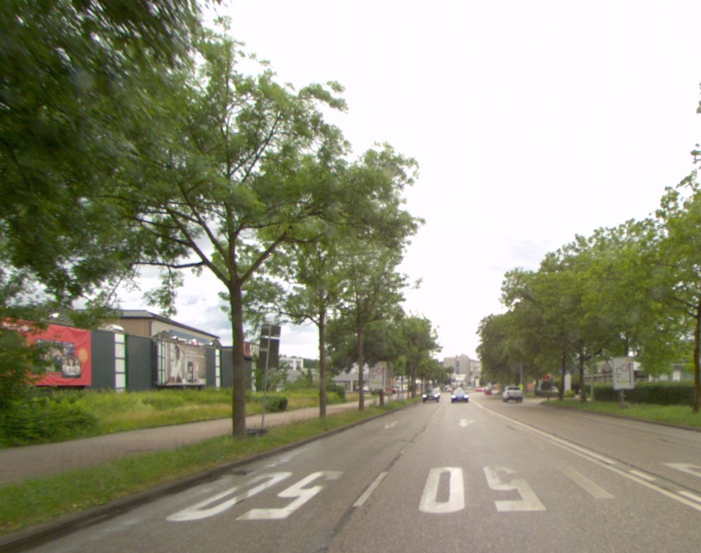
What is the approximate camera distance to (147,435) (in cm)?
1902

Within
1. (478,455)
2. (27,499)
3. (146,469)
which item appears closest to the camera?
(27,499)

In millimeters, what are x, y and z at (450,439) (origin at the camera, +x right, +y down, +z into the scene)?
(3161, 5069, 16531)

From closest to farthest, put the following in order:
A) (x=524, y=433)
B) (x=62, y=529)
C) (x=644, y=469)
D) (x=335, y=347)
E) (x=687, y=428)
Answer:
(x=62, y=529) < (x=644, y=469) < (x=524, y=433) < (x=687, y=428) < (x=335, y=347)

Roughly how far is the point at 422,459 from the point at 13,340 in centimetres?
1091

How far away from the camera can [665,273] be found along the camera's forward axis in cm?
2143

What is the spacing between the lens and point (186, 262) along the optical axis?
15.5m

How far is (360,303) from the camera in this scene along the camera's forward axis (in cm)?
3285

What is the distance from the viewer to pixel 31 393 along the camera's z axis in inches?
706

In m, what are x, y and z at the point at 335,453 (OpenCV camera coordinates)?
(-0.35, 4.69, 14.49)

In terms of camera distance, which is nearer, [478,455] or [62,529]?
[62,529]

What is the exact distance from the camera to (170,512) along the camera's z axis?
811 centimetres

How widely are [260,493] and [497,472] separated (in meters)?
4.33

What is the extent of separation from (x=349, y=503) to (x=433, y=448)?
23.4ft

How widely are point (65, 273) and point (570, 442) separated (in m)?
12.7

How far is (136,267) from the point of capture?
15552 mm

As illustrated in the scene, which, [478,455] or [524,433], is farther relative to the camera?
[524,433]

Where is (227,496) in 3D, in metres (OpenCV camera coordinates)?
(-1.98, 3.64, 9.15)

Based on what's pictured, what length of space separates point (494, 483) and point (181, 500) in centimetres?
523

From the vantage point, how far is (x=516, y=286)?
46063 millimetres

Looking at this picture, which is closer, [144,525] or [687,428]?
[144,525]

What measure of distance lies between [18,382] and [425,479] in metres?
12.7

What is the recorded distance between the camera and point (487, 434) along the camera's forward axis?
60.4 ft
